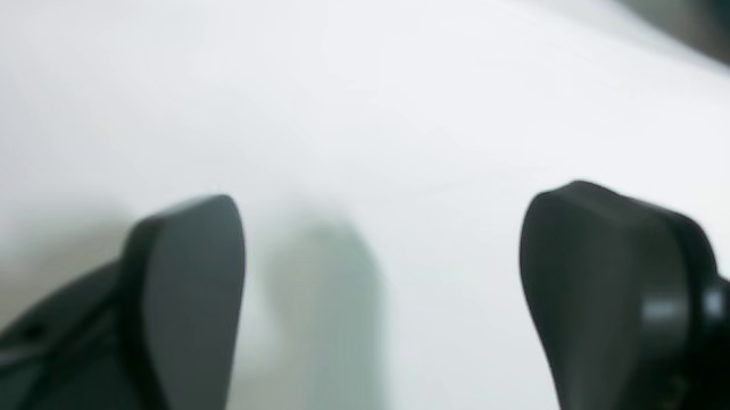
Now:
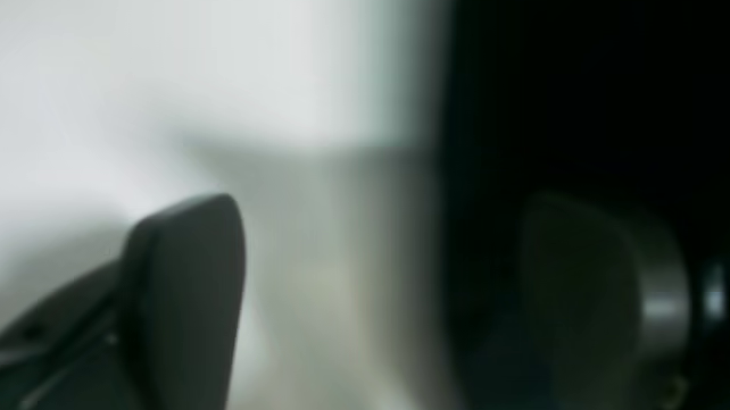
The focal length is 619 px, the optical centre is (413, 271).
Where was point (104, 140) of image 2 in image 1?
[602, 28]
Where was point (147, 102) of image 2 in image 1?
[627, 11]
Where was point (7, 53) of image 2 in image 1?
out of view
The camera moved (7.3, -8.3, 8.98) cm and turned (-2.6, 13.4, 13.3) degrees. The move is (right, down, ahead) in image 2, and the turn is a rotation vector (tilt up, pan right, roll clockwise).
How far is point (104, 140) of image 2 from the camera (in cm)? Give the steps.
Same point in image 1: (602, 28)
Lens distortion: small
Without the rotation = (602, 28) rotated by (2.6, -13.4, -13.3) degrees = (393, -17)
Shift in x = 393 - 104 = 289 px
Pixels from centre = 393 - 413 = -20 px
Depth = (focal length * move right - pixels from centre * move ahead) / shift = (619 * 7.3 - (-20) * 8.98) / 289 = (4518.7 - (-179.6)) / 289 = 4698.3 / 289 = 16.3 cm
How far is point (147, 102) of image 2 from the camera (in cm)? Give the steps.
Same point in image 1: (627, 11)
Lens distortion: small
Without the rotation = (627, 11) rotated by (2.6, -13.4, -13.3) degrees = (412, -37)
Shift in x = 412 - 147 = 265 px
Pixels from centre = 412 - 413 = -1 px
Depth = (focal length * move right - pixels from centre * move ahead) / shift = (619 * 7.3 - (-1) * 8.98) / 265 = (4518.7 - (-8.98)) / 265 = 4527.68 / 265 = 17.1 cm
